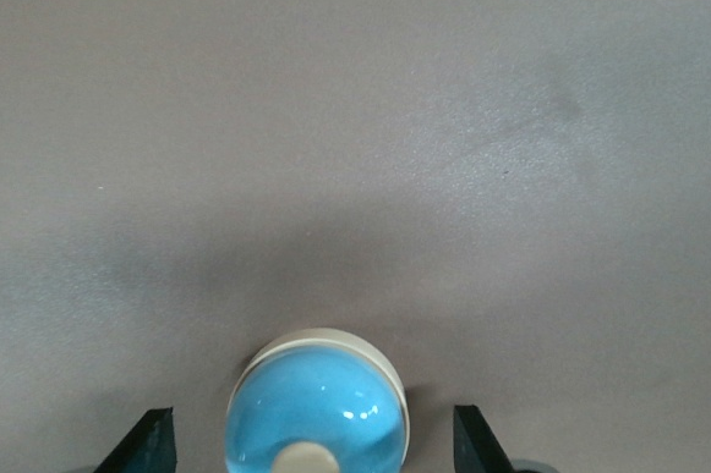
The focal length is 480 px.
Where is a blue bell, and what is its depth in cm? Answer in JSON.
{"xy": [316, 443], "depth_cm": 13.4}
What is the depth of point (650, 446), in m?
0.169
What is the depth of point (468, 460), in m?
0.131
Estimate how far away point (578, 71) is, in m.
0.161
